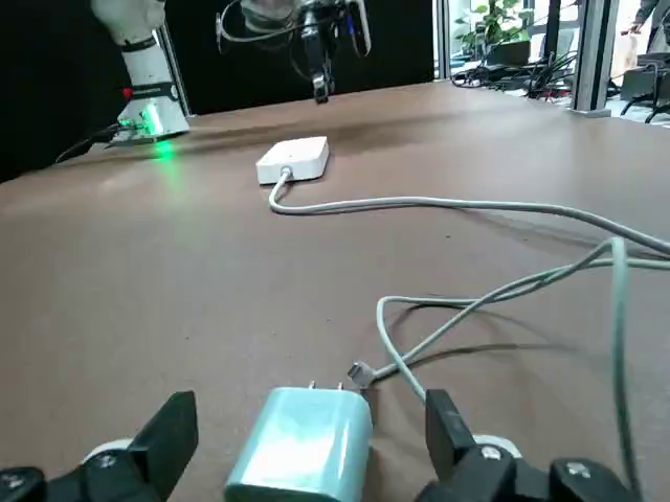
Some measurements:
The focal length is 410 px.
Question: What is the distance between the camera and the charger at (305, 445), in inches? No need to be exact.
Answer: Approximately 5 inches.

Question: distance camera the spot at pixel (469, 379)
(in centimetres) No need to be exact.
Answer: Approximately 19 centimetres.

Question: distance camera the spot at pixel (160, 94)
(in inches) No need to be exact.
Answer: Approximately 45 inches.

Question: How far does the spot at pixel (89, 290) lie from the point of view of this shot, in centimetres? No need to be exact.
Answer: Approximately 32 centimetres.

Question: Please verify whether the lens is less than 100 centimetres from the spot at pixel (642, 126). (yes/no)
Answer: Yes.

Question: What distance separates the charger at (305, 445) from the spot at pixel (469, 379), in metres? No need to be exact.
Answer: Approximately 0.09 metres.

